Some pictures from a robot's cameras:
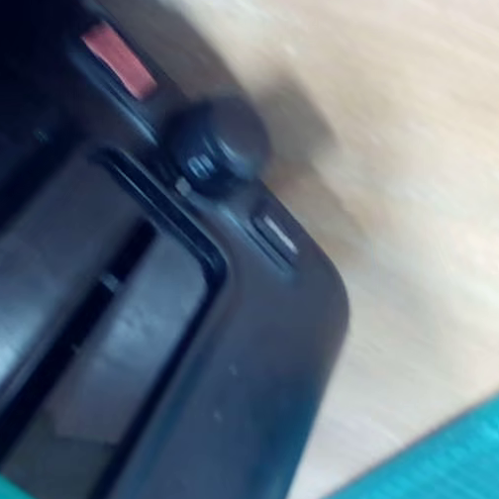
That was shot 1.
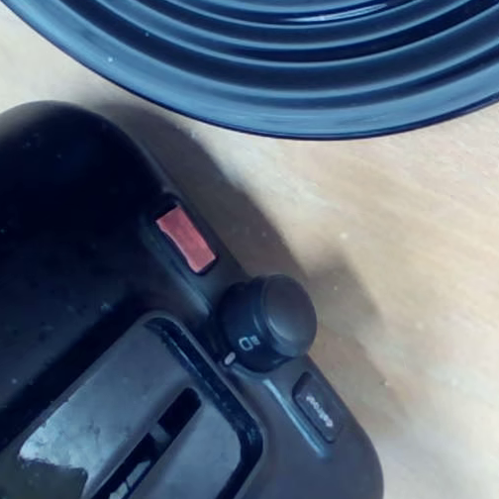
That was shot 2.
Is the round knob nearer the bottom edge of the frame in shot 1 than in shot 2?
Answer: no
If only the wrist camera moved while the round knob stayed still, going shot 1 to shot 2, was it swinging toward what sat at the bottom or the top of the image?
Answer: the top
